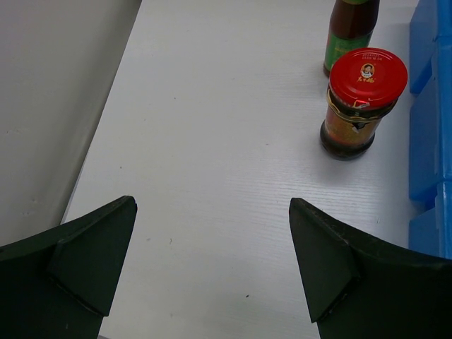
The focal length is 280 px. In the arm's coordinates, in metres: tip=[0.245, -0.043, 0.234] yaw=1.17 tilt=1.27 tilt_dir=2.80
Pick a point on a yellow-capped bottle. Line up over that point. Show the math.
Yellow-capped bottle: at (349, 32)
Going straight down, the gripper lands at: (252, 250)
Error right in the image ≈ 0.135 m
Error up in the image ≈ 0.234 m
Image right, in the arm's axes = (cos(yaw), sin(yaw)) = (cos(1.17), sin(1.17)) = (0.390, 0.921)
Image up, in the arm's axes = (-sin(yaw), cos(yaw)) = (-0.921, 0.390)
Move = error right × image right + error up × image up = 0.135 × (0.390, 0.921) + 0.234 × (-0.921, 0.390) = (-0.163, 0.216) m
Goal = tip + move = (0.245, -0.043) + (-0.163, 0.216) = (0.082, 0.173) m
Length of the move = √((-0.163)² + 0.216²) = 0.271 m
Lined up before moving (within 0.02 m)? 0.271 ≥ 0.02, so no
